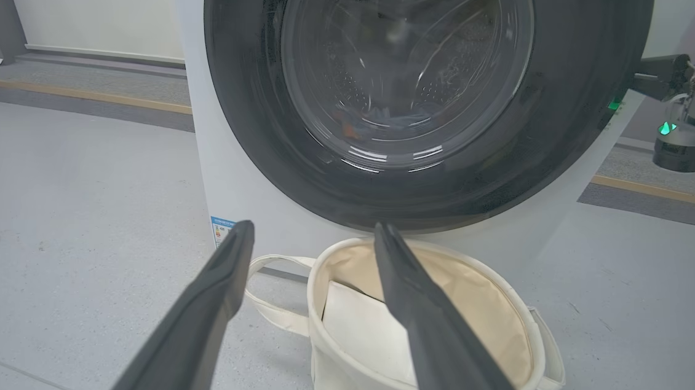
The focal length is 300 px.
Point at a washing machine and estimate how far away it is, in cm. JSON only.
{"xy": [414, 105], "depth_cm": 44.8}
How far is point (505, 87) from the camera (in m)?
0.368
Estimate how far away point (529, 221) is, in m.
0.461
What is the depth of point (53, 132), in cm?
125.3
